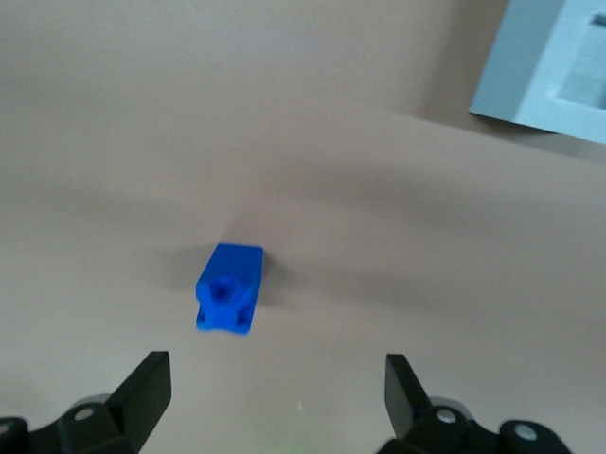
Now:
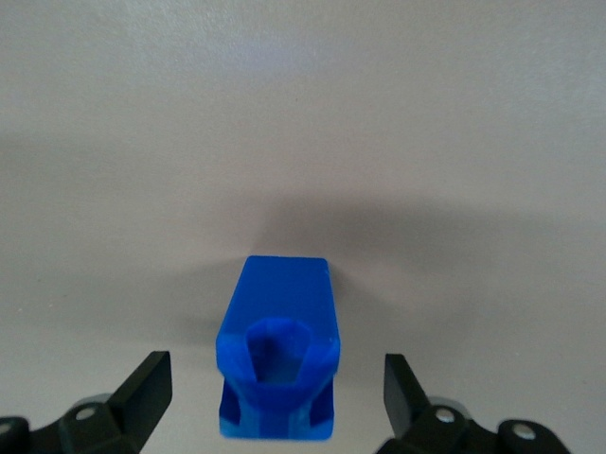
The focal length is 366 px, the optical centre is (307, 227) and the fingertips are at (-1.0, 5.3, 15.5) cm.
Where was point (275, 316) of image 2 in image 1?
[224, 277]
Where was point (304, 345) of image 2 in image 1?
[235, 290]
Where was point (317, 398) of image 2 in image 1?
[240, 312]
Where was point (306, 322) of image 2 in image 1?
[239, 279]
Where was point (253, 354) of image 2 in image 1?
[212, 292]
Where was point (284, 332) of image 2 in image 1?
[228, 284]
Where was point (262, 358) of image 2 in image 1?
[216, 294]
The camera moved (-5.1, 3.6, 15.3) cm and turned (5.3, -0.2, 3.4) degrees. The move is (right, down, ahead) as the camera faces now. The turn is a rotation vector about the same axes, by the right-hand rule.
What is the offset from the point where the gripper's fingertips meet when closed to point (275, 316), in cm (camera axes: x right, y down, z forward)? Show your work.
Match in image 1: (224, 277)
Lens distortion: small
With the camera's turn undone = (224, 277) rotated by (-5.3, 0.2, -3.4) degrees = (228, 317)
Parallax in x = 228 - 275 = -47 px
Pixels from centre = 228 - 307 = -79 px
Depth = (focal length * move right - pixels from centre * move ahead) / parallax = (366 * (-5.1) - (-79) * 15.3) / (-47) = (-1866.6 - (-1208.7)) / (-47) = -657.9 / (-47) = 14.0 cm
Right of the camera = (x - centre x) * depth / focal length = (275 - 307) * 14.0 / 366 = -1.2 cm
Down from the camera = (y - centre y) * depth / focal length = (316 - 227) * 14.0 / 366 = 3.4 cm
From the fingertips = (right, down, depth) - fingertips = (-1.2, 3.4, 14.0) - (-1.0, 5.3, 15.5) = (-0.2, -1.9, -1.5) cm
Between the fingers? no
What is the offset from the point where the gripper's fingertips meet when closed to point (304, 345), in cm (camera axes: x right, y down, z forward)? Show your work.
Match in image 1: (235, 290)
Lens distortion: small
With the camera's turn undone = (235, 290) rotated by (-5.3, 0.2, -3.4) degrees = (240, 330)
Parallax in x = 240 - 304 = -64 px
Pixels from centre = 240 - 307 = -67 px
Depth = (focal length * move right - pixels from centre * move ahead) / parallax = (366 * (-5.1) - (-67) * 15.3) / (-64) = (-1866.6 - (-1025.1)) / (-64) = -841.5 / (-64) = 13.1 cm
Right of the camera = (x - centre x) * depth / focal length = (304 - 307) * 13.1 / 366 = -0.1 cm
Down from the camera = (y - centre y) * depth / focal length = (345 - 227) * 13.1 / 366 = 4.2 cm
From the fingertips = (right, down, depth) - fingertips = (-0.1, 4.2, 13.1) - (-1.0, 5.3, 15.5) = (0.9, -1.1, -2.4) cm
Between the fingers? maybe
